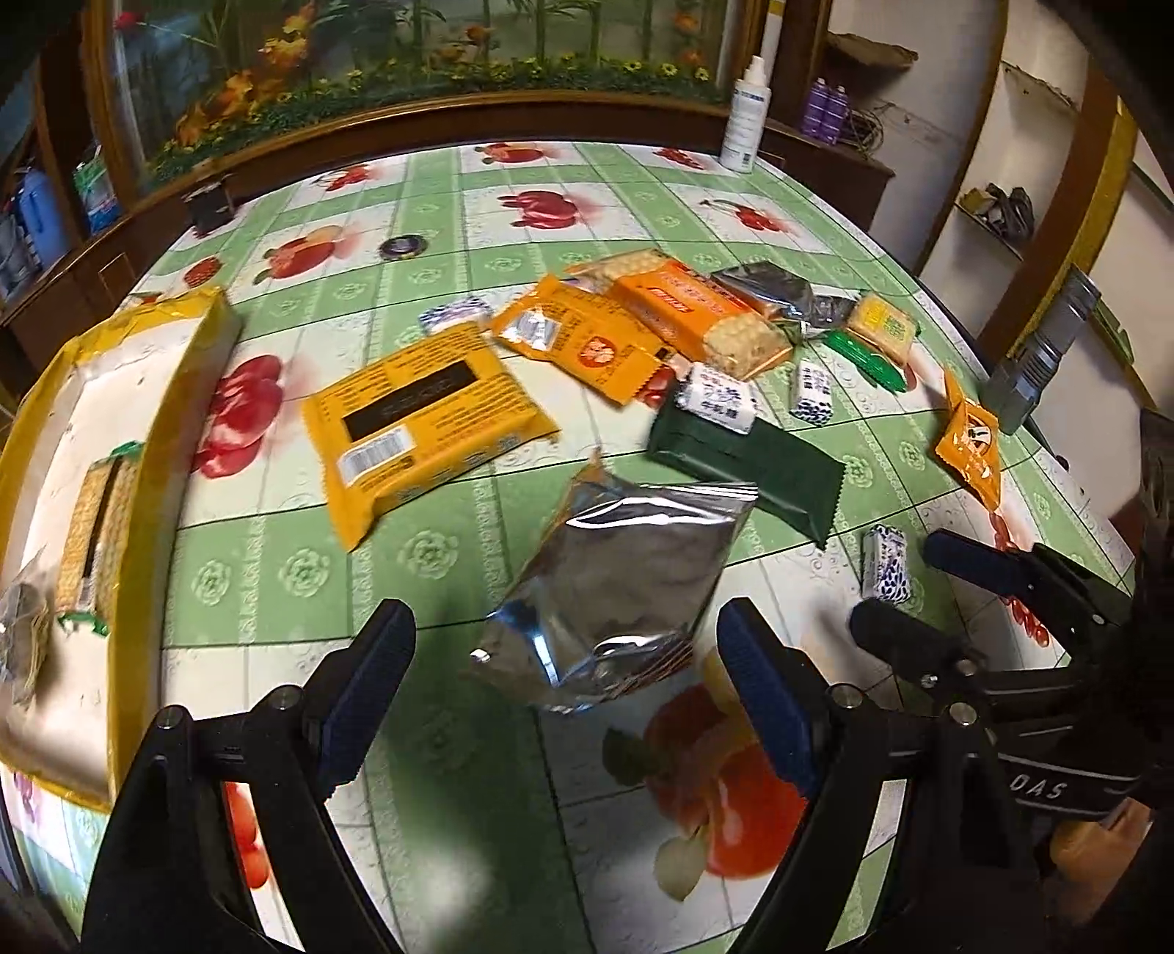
Input: If the gripper ignored the item closer to the image's bottom edge, which of the silver foil snack packet @ (601, 614) or the white bottle @ (735, 157) would it pick?
A: the white bottle
B: the silver foil snack packet
Output: A
Input: To touch the white bottle @ (735, 157), would the camera have to travel farther than the silver foil snack packet @ (601, 614) is from it?
A: yes
B: no
Output: A
Input: For which would a laser rangefinder at the camera measure a shorter light flight time: the silver foil snack packet @ (601, 614) or the white bottle @ (735, 157)?
A: the white bottle
B: the silver foil snack packet
Output: B
